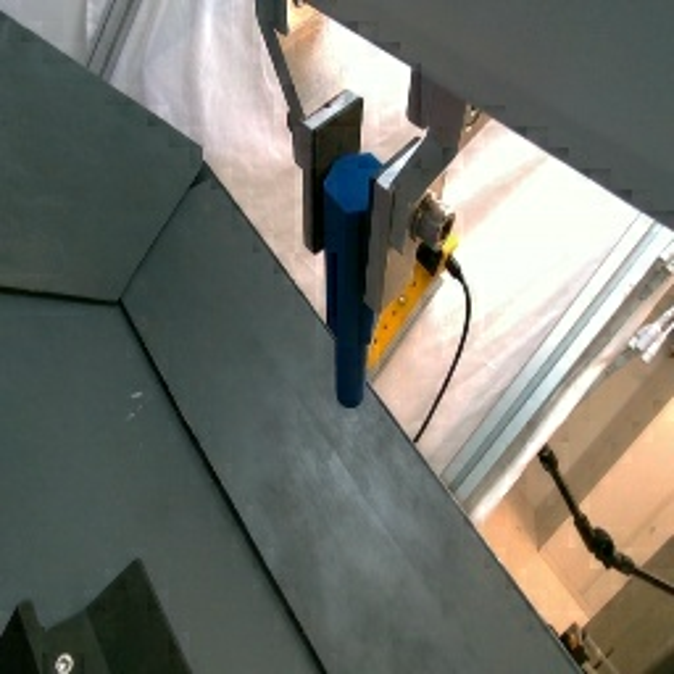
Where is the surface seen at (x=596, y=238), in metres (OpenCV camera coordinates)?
(0.367, -0.105, 0.561)

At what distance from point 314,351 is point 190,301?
17.3 centimetres

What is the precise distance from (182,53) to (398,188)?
824 millimetres

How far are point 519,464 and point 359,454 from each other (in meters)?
0.23

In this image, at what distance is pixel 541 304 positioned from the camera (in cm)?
57.0

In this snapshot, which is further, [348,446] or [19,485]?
[348,446]

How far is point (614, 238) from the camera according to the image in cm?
55.4

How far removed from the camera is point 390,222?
112 mm

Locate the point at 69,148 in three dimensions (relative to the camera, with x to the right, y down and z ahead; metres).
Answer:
(-0.294, -0.163, 0.463)

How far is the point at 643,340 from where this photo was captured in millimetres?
588

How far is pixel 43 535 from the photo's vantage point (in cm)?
30.3

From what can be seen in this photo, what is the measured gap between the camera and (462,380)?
58.4 centimetres

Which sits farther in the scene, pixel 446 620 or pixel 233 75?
pixel 233 75

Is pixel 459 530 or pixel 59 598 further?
pixel 459 530

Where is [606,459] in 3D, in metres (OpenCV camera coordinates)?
(1.213, 0.392, 1.782)

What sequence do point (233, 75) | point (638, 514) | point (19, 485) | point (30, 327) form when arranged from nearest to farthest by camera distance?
point (19, 485)
point (30, 327)
point (233, 75)
point (638, 514)

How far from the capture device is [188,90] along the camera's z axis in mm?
764

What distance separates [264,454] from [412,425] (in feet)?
0.71

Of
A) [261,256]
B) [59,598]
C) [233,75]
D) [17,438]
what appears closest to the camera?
[59,598]

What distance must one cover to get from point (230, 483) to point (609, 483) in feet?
6.19

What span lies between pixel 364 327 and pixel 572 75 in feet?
0.35

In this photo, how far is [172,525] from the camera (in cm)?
38.8

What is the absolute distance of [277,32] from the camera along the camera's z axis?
0.11 m
